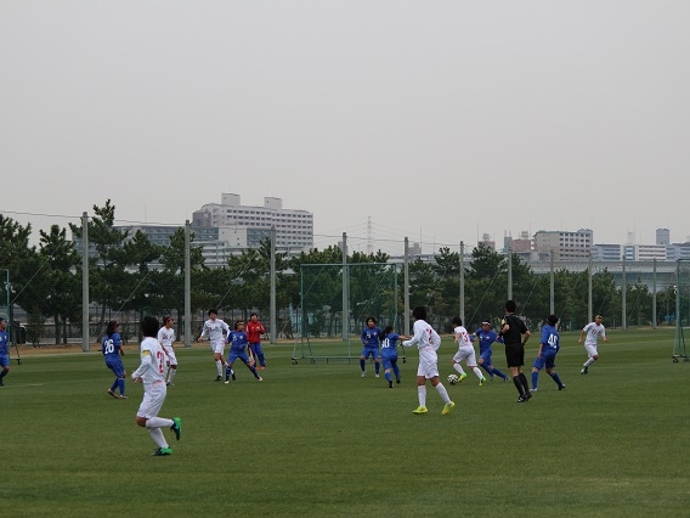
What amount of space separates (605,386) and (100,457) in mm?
17734

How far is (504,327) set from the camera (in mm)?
26312

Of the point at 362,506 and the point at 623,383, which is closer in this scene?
the point at 362,506

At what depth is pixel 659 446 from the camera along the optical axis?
1695cm

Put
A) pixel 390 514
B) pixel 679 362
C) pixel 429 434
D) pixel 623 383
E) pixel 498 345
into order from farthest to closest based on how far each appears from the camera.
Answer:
pixel 498 345 > pixel 679 362 > pixel 623 383 > pixel 429 434 > pixel 390 514

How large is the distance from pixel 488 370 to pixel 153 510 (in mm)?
23393

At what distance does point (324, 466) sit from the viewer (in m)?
15.3

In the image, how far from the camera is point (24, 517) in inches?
466

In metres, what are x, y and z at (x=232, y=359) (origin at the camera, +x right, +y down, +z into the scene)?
(-3.23, 2.88, 35.95)

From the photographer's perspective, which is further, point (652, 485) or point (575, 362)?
point (575, 362)

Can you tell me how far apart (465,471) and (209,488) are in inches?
122

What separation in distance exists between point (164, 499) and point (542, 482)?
162 inches

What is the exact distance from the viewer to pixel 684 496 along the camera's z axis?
41.1 feet

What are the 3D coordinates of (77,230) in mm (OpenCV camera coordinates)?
(-15363, -1637, 71701)

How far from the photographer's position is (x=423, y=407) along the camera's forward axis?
2304 cm

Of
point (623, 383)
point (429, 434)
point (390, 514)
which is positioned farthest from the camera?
point (623, 383)

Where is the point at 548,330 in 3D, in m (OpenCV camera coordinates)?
(4.93, 1.72, 30.21)

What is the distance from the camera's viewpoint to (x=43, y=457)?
16.6 m

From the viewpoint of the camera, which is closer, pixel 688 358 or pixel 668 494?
pixel 668 494

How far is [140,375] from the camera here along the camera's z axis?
17.2 m

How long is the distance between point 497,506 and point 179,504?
316cm

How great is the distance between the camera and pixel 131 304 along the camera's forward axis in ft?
242

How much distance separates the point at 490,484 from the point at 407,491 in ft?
3.44
